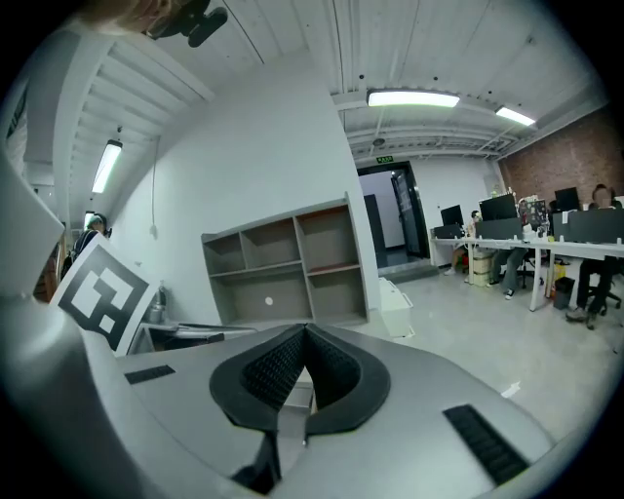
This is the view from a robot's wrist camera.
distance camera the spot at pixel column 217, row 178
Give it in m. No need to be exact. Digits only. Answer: 0.9
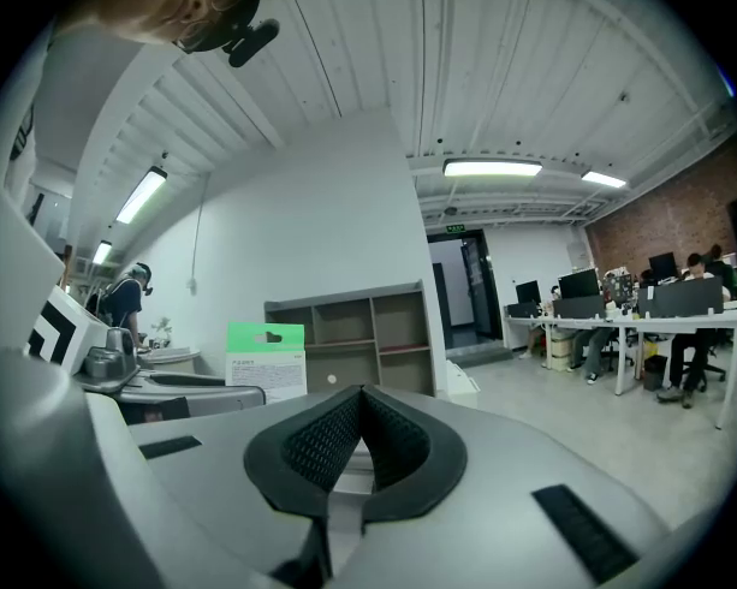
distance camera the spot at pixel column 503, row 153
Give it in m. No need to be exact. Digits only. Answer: 1.6
